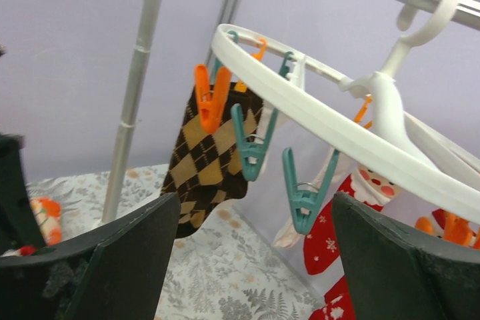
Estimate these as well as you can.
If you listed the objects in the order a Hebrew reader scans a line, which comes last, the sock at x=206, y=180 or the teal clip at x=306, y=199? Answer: the sock
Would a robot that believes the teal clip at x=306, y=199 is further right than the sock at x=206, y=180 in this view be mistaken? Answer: no
